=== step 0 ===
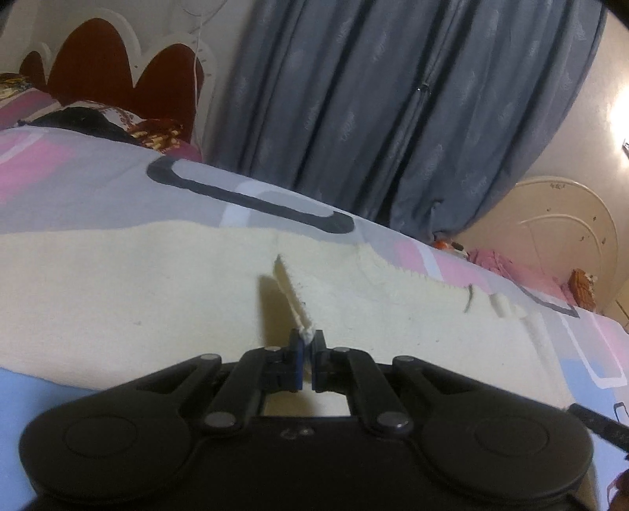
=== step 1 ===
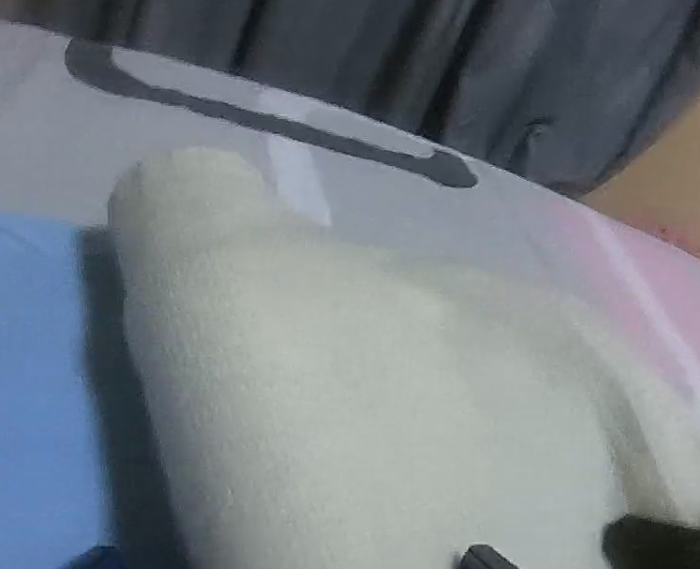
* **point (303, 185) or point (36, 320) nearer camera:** Point (36, 320)
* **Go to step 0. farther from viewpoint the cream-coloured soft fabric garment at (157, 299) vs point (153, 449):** The cream-coloured soft fabric garment at (157, 299)
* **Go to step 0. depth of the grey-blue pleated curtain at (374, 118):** 102.1 cm
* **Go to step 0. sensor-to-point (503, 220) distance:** 120.4 cm
